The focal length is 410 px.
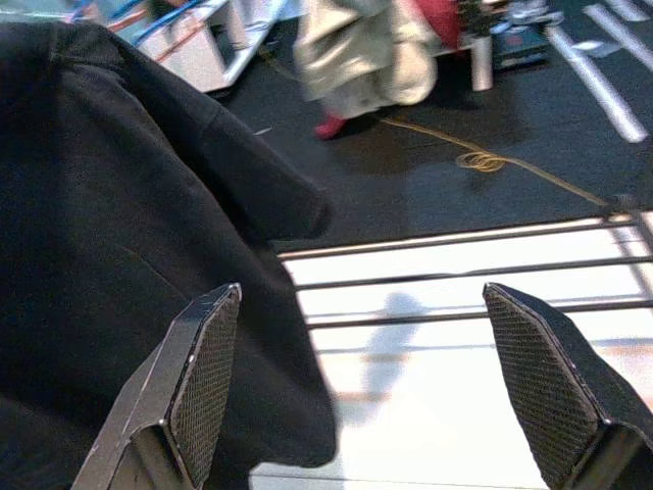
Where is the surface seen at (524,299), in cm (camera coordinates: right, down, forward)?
(4.6, 1.3, 9.5)

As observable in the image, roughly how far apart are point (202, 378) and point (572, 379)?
2.71 inches

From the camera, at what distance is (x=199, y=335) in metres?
0.084

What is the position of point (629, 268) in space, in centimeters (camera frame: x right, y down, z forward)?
(66.8, 6.0, 90.4)

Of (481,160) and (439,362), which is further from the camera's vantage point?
(481,160)

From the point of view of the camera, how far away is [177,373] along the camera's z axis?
0.075 metres

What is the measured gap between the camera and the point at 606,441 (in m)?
0.066

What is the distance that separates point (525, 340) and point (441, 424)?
79.0cm

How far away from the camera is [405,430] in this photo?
795 mm

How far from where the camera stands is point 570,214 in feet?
3.363

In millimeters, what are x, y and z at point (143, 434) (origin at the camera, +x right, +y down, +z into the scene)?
(-29, 30, 65)

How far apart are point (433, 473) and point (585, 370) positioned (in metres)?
0.779

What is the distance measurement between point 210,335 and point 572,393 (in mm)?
70

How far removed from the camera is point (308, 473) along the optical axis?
78.5cm

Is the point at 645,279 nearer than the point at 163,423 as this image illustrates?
No

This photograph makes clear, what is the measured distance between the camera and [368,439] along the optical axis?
798 mm

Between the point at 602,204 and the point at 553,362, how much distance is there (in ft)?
3.762

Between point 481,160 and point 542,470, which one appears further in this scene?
point 481,160

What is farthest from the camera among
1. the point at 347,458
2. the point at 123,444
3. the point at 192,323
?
the point at 347,458

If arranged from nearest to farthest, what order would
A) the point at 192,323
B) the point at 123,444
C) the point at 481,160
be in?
the point at 123,444 < the point at 192,323 < the point at 481,160

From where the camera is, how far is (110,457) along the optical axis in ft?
0.202

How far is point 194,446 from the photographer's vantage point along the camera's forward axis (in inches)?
2.98
